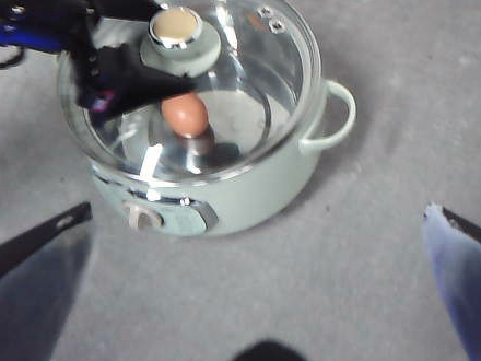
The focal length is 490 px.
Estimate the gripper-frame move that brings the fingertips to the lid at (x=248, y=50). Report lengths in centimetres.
Left: 1.2 centimetres / down: 4.7 centimetres / forward: 39.3 centimetres.

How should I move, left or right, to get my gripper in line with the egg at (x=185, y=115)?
Left.

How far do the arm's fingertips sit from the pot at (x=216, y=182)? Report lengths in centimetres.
26.4 centimetres.

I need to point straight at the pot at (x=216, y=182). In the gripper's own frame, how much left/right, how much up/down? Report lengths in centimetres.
Left: 3.5 centimetres / down: 11.7 centimetres.

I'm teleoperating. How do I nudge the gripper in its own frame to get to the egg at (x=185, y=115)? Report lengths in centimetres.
Left: 7.0 centimetres / down: 8.9 centimetres / forward: 31.3 centimetres.

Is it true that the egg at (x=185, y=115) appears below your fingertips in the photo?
No.

